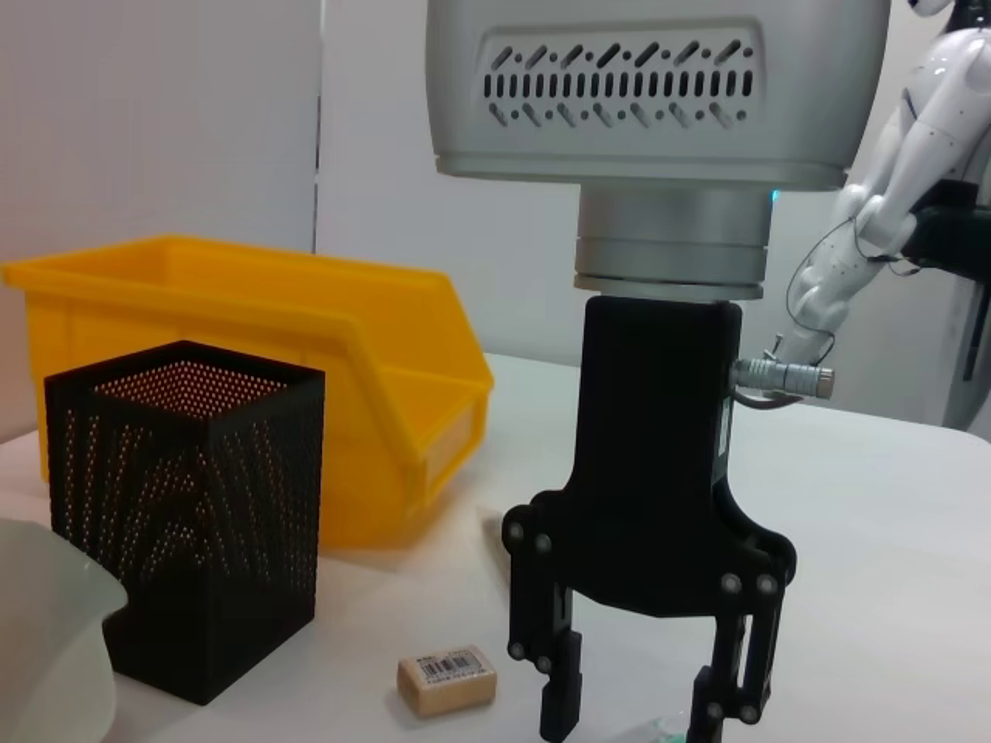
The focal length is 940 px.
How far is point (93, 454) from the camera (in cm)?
33.1
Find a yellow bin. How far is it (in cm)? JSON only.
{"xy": [387, 332], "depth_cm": 55.0}
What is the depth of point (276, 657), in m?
0.37
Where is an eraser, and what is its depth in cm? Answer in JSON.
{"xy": [456, 680], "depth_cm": 34.5}
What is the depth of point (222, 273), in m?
0.57
